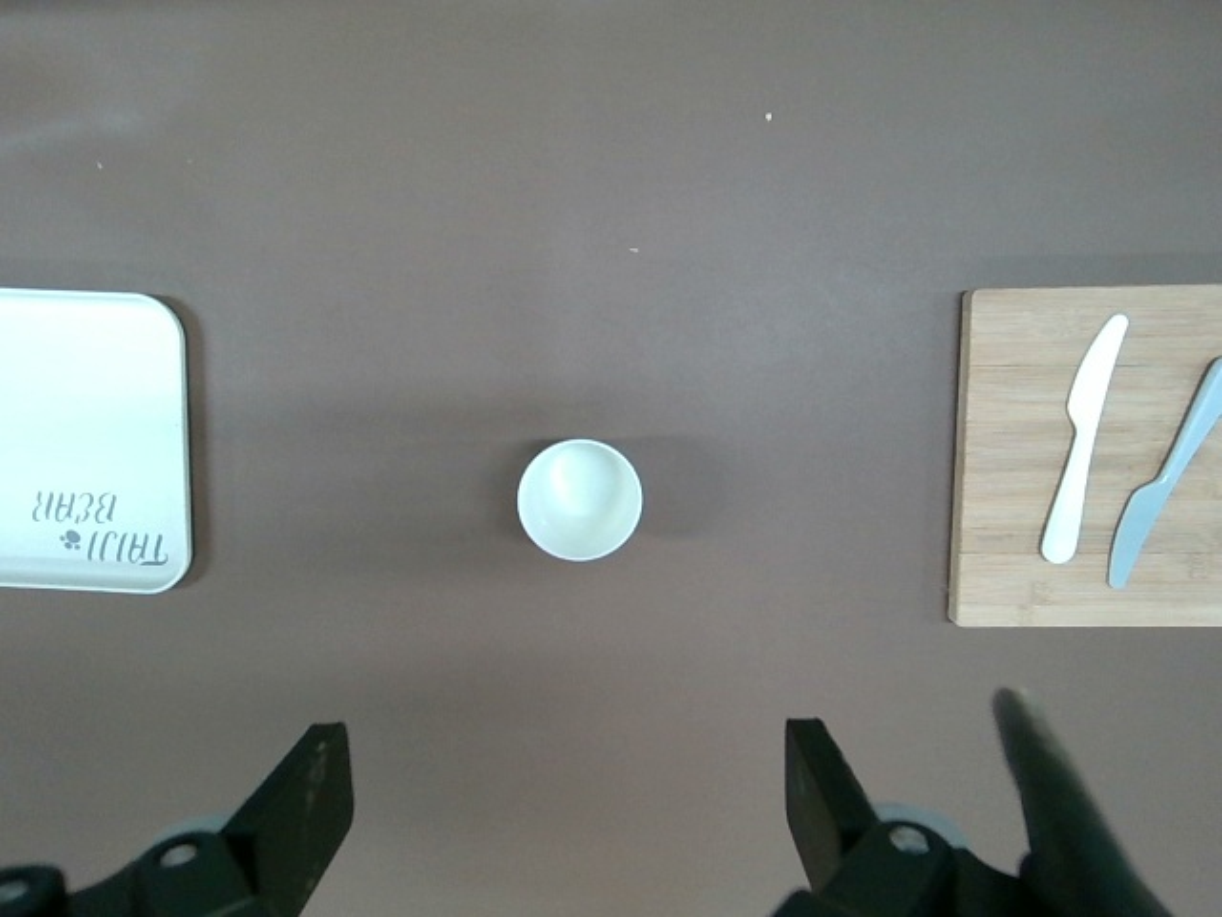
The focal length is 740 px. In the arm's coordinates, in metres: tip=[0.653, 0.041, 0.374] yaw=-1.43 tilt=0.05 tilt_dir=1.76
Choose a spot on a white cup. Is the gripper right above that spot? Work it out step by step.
White cup: pixel (579, 491)
Going straight down, the gripper lands at: (622, 488)
Offset right in the picture: about -0.032 m
Offset up in the picture: about -0.006 m
Picture right, in the arm's axes = (cos(yaw), sin(yaw)) = (cos(-1.43), sin(-1.43)) = (0.140, -0.990)
Picture up, in the arm's axes = (-sin(yaw), cos(yaw)) = (0.990, 0.140)
Move = offset right * picture right + offset up * picture up = -0.032 * (0.140, -0.990) + (-0.006) * (0.990, 0.140) = (-0.010, 0.031) m
New position = tip + move = (0.653, 0.041) + (-0.010, 0.031) = (0.643, 0.072) m
Distance to move = sqrt((-0.010)^2 + 0.031^2) = 0.033 m
Lined up (within 0.02 m)? 0.033 >= 0.02, so no
